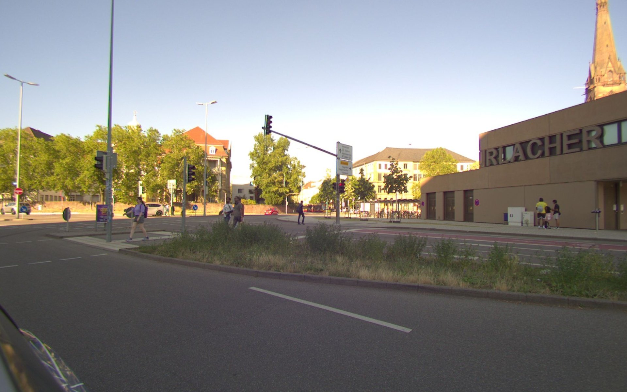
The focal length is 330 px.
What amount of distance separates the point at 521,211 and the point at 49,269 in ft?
86.8

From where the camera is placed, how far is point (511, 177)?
24868 millimetres

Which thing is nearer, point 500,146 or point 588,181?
point 588,181

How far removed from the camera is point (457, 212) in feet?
101

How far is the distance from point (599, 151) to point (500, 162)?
23.5ft

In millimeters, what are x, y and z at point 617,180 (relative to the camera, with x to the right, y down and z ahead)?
(17187, -792, 18121)

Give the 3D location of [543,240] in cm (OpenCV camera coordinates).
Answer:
(984, 186, 1363)

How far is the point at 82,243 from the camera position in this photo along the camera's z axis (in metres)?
12.2

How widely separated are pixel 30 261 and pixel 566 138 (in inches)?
1072

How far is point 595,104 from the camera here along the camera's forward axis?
19138mm

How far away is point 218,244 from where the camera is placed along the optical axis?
9.87 metres

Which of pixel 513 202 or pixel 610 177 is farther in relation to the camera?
pixel 513 202

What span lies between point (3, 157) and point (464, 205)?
88445 mm

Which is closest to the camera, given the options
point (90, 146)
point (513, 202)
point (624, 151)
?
point (624, 151)

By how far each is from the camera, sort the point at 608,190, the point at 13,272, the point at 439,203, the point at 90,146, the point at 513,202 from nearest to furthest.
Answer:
1. the point at 13,272
2. the point at 608,190
3. the point at 513,202
4. the point at 439,203
5. the point at 90,146

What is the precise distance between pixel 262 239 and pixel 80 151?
3161 inches

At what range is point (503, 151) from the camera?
84.6ft

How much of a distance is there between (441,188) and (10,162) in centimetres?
8818

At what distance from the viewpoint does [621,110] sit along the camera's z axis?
17.9m

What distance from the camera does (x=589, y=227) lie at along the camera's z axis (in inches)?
762

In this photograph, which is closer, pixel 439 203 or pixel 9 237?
pixel 9 237

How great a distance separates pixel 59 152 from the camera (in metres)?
73.4

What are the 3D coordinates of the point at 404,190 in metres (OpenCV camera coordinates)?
(8.28, -0.39, 28.04)
